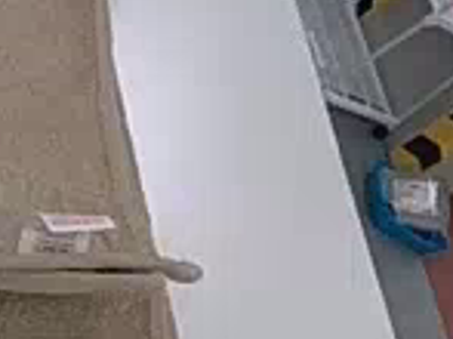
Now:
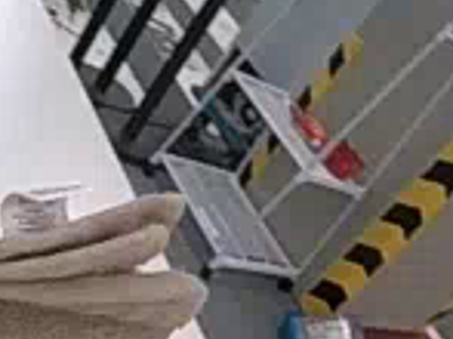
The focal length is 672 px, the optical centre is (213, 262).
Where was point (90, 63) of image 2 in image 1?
out of view
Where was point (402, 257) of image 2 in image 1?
out of view
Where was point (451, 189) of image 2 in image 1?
out of view
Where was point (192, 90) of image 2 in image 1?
out of view
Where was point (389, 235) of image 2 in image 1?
out of view
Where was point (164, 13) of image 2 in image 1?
out of view
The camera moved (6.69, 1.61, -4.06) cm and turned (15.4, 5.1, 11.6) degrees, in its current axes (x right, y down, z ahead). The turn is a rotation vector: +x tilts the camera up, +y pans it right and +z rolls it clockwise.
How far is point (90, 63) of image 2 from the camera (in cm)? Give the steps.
Same point in image 1: out of view, so can't triangulate
Depth by eye ≈ 282.7 cm
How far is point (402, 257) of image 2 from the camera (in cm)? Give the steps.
Same point in image 1: out of view, so can't triangulate
Depth by eye ≈ 232.4 cm
